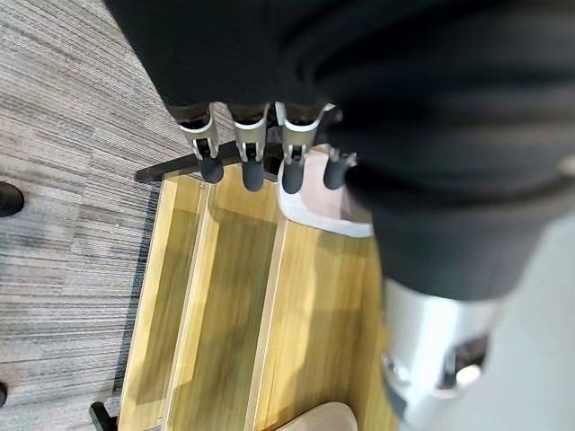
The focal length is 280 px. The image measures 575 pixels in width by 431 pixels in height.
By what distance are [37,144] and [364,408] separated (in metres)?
0.70

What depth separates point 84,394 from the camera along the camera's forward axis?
0.57 meters

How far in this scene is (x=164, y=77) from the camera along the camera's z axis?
0.07 meters

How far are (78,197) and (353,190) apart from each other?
64.1 centimetres

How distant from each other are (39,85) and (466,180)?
700 millimetres

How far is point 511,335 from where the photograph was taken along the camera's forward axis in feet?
1.13

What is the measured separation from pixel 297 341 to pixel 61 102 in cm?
59.9

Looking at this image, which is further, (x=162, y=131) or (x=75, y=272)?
(x=162, y=131)

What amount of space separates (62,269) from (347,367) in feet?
1.81

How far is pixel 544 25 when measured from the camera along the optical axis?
0.04 meters

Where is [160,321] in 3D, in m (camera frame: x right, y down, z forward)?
(-0.274, 0.183, 0.570)

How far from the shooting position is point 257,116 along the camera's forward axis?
134 mm

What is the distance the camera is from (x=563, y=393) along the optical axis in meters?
0.30

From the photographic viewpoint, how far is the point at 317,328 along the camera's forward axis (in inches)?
14.98

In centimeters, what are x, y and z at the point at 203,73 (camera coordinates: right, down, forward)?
(-2.2, -3.8, 6.7)

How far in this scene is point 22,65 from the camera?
469 millimetres

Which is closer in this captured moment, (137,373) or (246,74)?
(246,74)

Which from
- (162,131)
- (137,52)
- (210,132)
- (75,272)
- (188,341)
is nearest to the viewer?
(137,52)

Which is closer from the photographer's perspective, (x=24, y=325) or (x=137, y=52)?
(x=137, y=52)

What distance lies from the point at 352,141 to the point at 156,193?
67.8cm

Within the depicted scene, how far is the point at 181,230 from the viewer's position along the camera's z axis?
23.13 inches

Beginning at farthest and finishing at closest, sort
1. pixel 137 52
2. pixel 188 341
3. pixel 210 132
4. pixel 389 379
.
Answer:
pixel 188 341 → pixel 210 132 → pixel 389 379 → pixel 137 52

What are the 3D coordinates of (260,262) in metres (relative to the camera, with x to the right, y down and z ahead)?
(-0.060, 0.054, 0.494)
